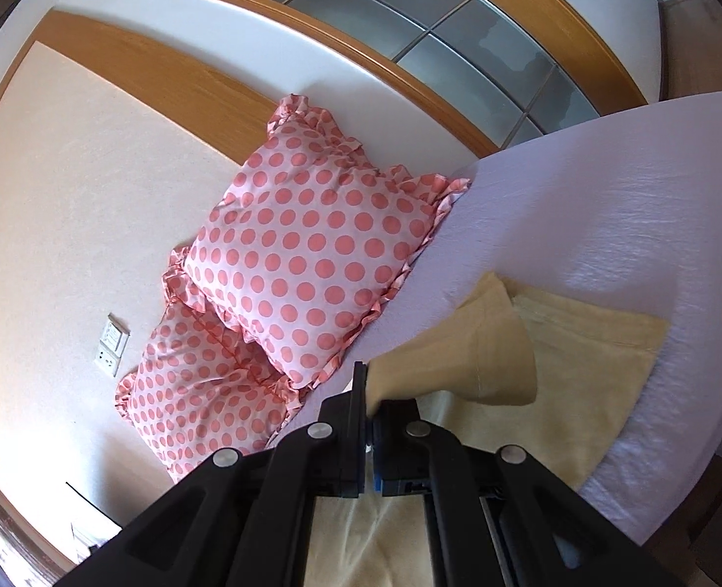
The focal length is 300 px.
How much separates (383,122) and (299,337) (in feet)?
1.618

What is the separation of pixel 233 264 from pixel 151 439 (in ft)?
1.763

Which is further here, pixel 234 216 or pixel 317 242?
pixel 234 216

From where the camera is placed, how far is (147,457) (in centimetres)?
68.7

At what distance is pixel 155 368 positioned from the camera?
1.847 ft

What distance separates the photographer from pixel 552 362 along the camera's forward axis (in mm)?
138

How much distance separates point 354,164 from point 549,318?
17.04 inches

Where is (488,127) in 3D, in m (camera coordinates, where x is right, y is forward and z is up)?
(0.472, 0.940, 0.621)

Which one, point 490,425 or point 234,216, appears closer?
point 490,425

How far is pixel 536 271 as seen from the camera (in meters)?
0.196

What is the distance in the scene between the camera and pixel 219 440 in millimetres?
513

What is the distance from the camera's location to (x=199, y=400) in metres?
0.560

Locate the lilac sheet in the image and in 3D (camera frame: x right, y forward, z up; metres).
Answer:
(616,209), at (0.172, 0.145, 0.057)

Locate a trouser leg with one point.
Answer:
(468, 367)

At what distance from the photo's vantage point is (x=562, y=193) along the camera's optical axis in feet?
0.694

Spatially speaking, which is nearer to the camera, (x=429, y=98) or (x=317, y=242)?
(x=317, y=242)

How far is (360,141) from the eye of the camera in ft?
1.977

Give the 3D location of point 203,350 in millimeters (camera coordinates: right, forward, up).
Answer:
(-335, 576, -121)

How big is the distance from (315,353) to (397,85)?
1.986ft
